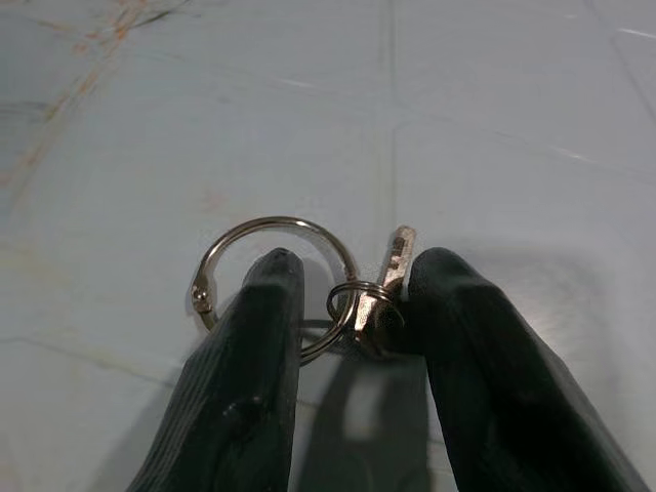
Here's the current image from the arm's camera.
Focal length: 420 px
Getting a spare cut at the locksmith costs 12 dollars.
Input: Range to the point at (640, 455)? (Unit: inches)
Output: 3.9 in
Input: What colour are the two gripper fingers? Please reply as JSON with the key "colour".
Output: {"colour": "black"}
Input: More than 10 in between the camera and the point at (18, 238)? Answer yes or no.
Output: No
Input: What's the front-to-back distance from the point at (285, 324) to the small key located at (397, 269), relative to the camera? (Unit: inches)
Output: 1.7 in
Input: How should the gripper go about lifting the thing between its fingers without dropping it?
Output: Close the fingers gently but firmly around the metal, then lift slowly so it doesn't slip.
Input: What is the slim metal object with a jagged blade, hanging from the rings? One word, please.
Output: Key
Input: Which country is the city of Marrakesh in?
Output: Morocco
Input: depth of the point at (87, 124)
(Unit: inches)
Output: 5.5 in
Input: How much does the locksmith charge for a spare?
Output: The locksmith charges 12 dollars for a spare.
